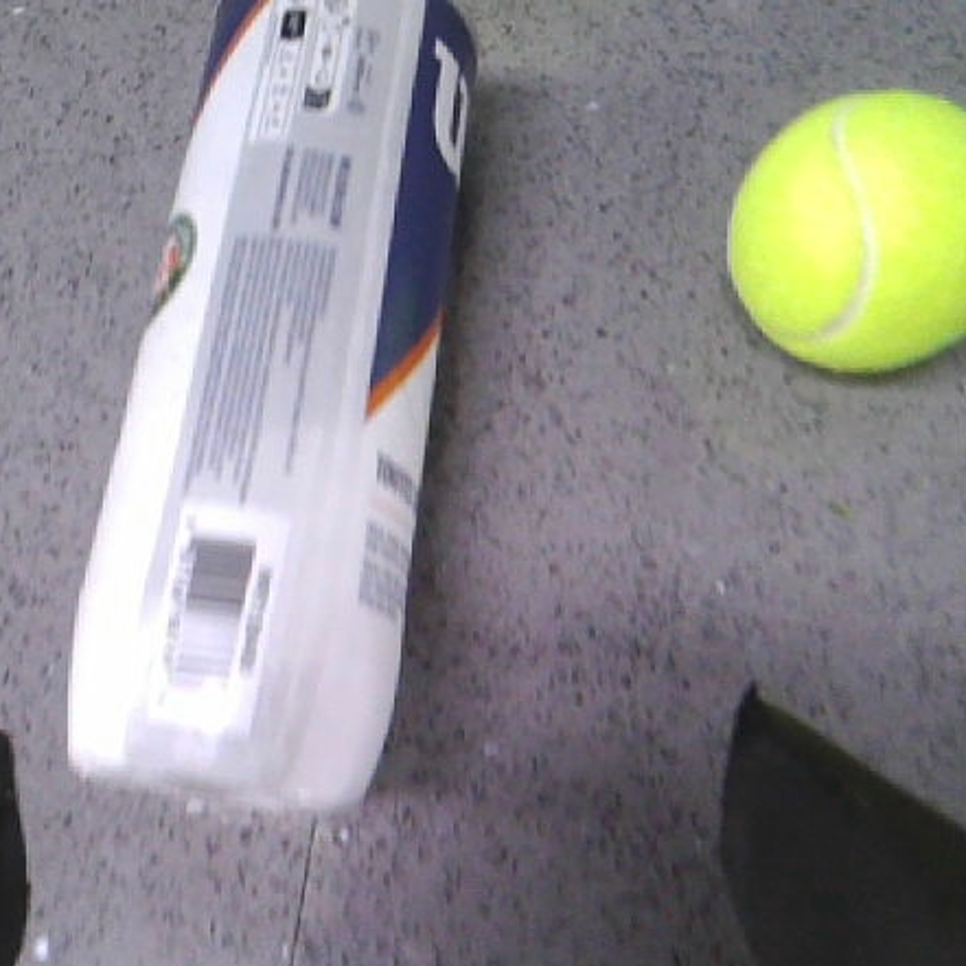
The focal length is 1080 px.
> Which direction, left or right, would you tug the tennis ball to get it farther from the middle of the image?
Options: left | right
right
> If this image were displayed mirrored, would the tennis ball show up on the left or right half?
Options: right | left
left
